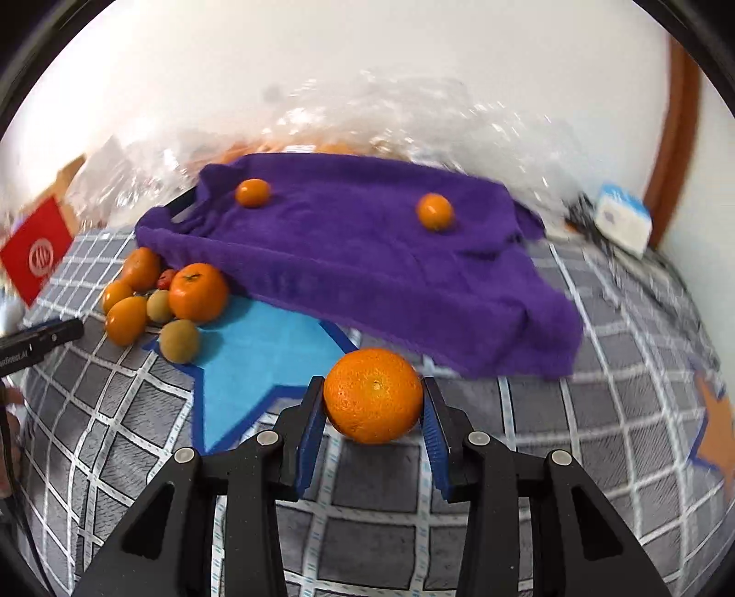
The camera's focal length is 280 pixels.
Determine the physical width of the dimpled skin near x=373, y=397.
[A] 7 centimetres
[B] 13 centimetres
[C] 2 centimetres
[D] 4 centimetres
[D] 4 centimetres
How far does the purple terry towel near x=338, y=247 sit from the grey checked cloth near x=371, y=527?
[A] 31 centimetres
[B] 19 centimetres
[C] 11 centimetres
[B] 19 centimetres
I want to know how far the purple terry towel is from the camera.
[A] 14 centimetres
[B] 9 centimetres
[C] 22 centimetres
[C] 22 centimetres
